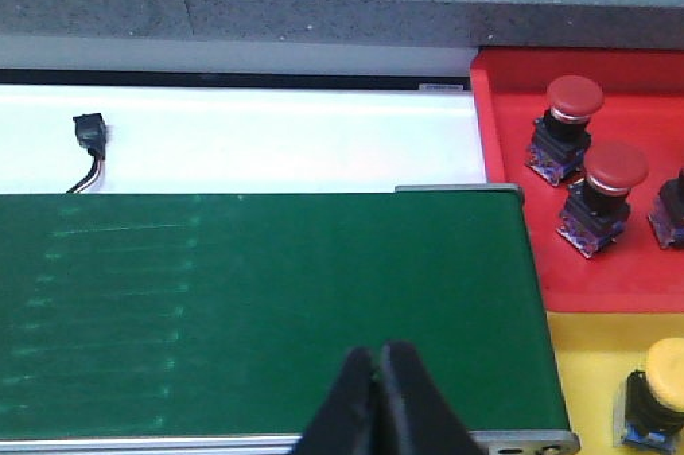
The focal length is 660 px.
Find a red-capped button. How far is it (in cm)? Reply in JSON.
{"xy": [575, 96], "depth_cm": 44.4}
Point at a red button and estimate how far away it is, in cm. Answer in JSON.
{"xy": [617, 167], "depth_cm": 40.3}
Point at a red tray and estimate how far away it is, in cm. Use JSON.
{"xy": [668, 97], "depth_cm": 55.6}
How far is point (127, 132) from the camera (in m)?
0.522
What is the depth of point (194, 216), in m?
0.383
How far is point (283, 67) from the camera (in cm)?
55.6
